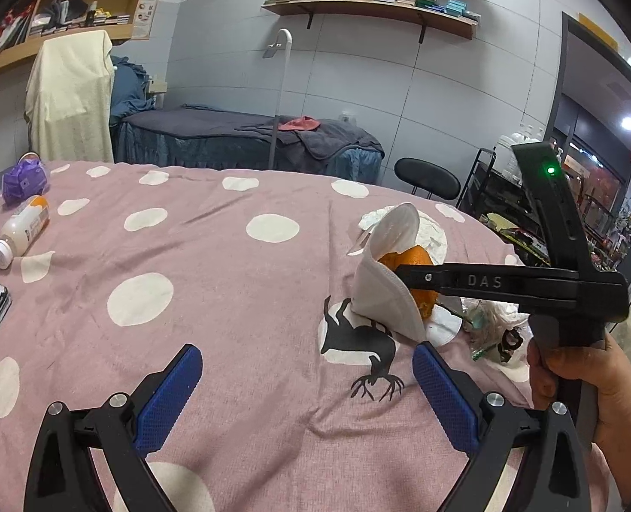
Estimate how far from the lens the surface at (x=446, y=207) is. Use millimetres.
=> 478 mm
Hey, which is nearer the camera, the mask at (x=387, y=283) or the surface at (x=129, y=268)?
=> the mask at (x=387, y=283)
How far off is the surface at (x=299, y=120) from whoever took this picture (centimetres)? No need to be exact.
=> 87 cm
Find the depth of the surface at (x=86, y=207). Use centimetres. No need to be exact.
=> 33 cm
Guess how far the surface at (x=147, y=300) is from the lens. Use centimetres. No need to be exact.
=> 20 cm
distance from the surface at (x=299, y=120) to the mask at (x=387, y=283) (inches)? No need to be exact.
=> 34 in
